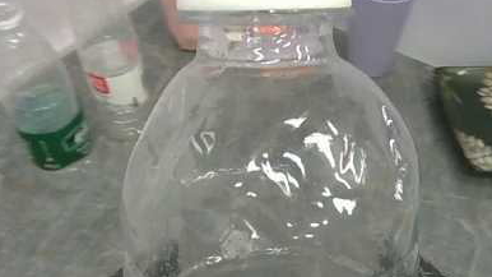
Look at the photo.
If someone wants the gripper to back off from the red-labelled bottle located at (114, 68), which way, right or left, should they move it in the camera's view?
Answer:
Right
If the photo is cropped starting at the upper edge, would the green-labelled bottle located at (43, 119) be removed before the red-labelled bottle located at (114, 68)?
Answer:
No
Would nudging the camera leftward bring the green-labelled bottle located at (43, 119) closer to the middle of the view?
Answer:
Yes
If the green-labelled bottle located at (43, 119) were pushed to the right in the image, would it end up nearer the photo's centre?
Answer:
Yes
